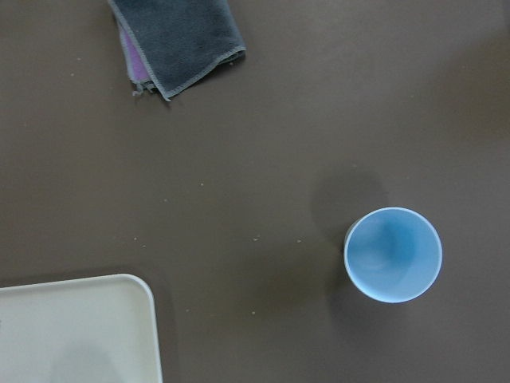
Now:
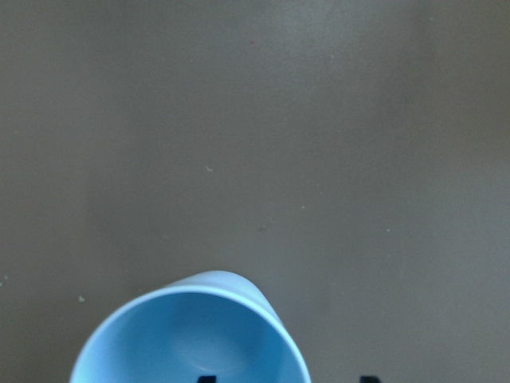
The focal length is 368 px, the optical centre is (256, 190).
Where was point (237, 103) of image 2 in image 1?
[334, 129]
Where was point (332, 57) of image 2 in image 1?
[381, 96]
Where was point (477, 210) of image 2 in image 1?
[473, 164]
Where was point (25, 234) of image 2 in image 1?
[235, 216]
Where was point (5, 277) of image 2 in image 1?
[229, 239]
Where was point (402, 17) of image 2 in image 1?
[415, 69]
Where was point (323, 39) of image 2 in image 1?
[375, 88]
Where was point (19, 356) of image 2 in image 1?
[243, 278]
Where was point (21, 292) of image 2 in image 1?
[238, 245]
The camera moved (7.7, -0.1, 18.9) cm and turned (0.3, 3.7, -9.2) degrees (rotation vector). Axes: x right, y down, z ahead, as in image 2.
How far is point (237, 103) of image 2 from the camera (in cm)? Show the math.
In image 1: (334, 129)
Lens distortion: small
With the camera's turn undone = (334, 129) rotated by (-0.3, -3.7, 9.2) degrees = (318, 143)
Parallax in x = 318 - 237 = 81 px
Pixels from centre = 318 - 256 = 62 px
Depth = (focal length * move right - pixels from centre * move ahead) / parallax = (368 * 7.7 - 62 * 18.9) / 81 = (2833.6 - 1171.8) / 81 = 1661.8 / 81 = 20.5 cm
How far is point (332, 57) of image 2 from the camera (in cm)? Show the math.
In image 1: (381, 96)
Lens distortion: small
With the camera's turn undone = (381, 96) rotated by (-0.3, -3.7, 9.2) degrees = (368, 119)
Parallax in y = 119 - 57 = 62 px
Pixels from centre = 119 - 190 = -71 px
Depth = (focal length * move down - pixels from centre * move ahead) / parallax = (368 * (-0.1) - (-71) * 18.9) / 62 = (-36.8 - (-1341.9)) / 62 = 1305.1 / 62 = 21.0 cm
